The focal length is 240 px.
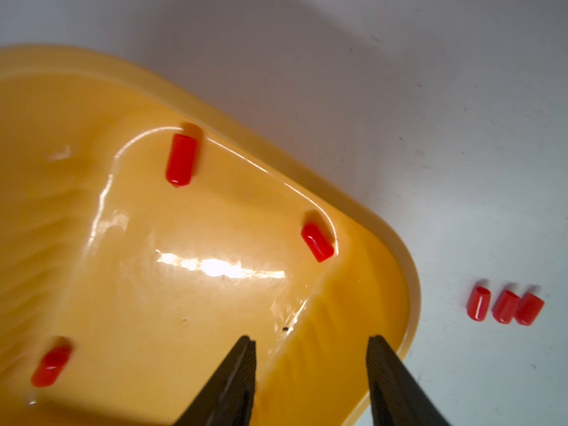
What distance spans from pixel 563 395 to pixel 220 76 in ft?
1.32

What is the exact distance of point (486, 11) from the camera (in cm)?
11.3

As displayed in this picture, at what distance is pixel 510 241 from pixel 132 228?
0.800 feet

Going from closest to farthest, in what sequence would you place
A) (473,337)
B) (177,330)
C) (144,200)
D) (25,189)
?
1. (25,189)
2. (144,200)
3. (177,330)
4. (473,337)

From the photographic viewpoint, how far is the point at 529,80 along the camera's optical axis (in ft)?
0.41

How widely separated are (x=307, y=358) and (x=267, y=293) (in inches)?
1.79

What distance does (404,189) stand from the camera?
142mm

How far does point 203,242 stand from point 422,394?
0.395 feet

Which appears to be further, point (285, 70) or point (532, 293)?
point (532, 293)

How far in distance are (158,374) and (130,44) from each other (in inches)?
7.16

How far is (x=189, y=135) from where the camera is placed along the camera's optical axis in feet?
0.41

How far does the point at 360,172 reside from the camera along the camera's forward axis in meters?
0.14

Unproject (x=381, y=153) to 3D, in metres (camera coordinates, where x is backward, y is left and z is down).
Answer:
(-0.134, -0.057, -0.032)

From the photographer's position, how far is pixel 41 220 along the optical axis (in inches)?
4.68

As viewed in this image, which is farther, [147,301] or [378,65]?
[147,301]

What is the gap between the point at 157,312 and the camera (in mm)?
158

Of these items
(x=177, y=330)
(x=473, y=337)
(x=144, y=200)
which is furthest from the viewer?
(x=473, y=337)

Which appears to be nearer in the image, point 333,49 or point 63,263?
point 333,49

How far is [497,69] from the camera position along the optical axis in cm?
12.2

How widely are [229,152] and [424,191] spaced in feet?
0.39

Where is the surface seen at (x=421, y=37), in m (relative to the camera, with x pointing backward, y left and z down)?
(-0.116, -0.071, -0.084)

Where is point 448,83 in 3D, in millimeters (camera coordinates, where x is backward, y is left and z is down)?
(-124, -91, -66)

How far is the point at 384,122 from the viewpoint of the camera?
5.07 inches
